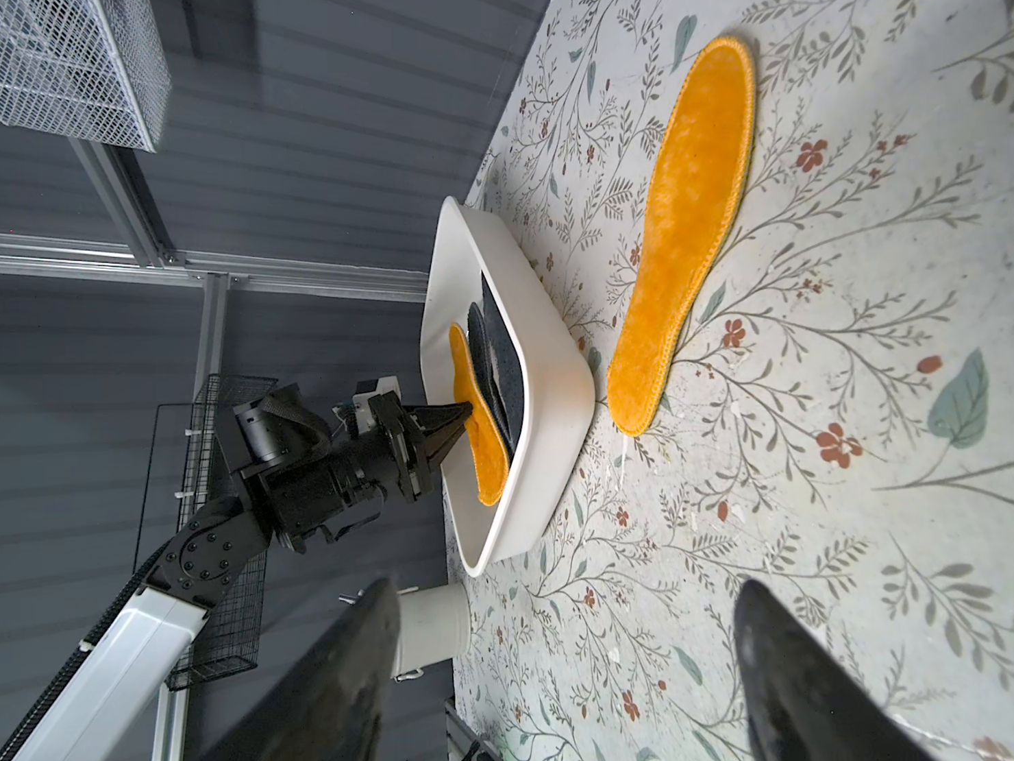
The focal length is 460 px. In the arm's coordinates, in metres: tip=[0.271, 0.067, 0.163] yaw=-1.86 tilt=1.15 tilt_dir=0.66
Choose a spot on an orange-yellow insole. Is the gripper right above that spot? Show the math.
Orange-yellow insole: at (693, 201)
Spot straight below the gripper: (943, 516)
Gap right in the picture ≈ -0.114 m
Gap up in the picture ≈ 0.149 m
Picture right, in the arm's axes = (cos(yaw), sin(yaw)) = (cos(-1.86), sin(-1.86)) = (-0.285, -0.958)
Picture up, in the arm's axes = (-sin(yaw), cos(yaw)) = (0.958, -0.285)
Move = gap right × picture right + gap up × picture up = -0.114 × (-0.285, -0.958) + 0.149 × (0.958, -0.285) = (0.175, 0.067) m
Goal = tip + move = (0.271, 0.067) + (0.175, 0.067) = (0.446, 0.134) m
Length of the move = √(0.175² + 0.067²) = 0.187 m
Lined up (within 0.02 m)? 0.187 ≥ 0.02, so no
